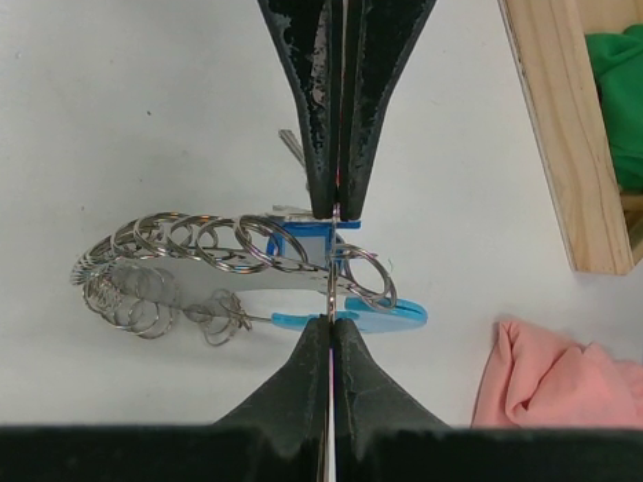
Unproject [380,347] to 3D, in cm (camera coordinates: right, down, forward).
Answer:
(4.1, 7.4, 36.8)

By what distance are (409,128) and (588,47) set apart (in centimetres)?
21.3

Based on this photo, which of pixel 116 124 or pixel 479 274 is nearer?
pixel 116 124

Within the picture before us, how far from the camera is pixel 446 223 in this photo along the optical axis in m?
0.400

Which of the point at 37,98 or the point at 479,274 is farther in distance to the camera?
the point at 479,274

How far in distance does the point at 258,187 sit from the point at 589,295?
14.50 inches

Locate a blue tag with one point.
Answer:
[310,227]

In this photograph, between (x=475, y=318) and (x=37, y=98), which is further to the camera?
(x=475, y=318)

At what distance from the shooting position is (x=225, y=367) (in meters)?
0.305

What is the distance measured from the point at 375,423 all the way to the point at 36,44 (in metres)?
0.250

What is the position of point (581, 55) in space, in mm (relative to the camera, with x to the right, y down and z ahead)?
(194, -138, 399)

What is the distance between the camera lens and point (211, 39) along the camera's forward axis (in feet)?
0.969

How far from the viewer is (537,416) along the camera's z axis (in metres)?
0.393

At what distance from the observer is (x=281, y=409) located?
0.275ft

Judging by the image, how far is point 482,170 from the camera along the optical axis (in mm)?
420

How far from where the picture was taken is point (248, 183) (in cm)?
31.0

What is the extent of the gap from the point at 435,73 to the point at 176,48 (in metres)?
0.188

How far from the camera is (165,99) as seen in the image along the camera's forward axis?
0.930 feet
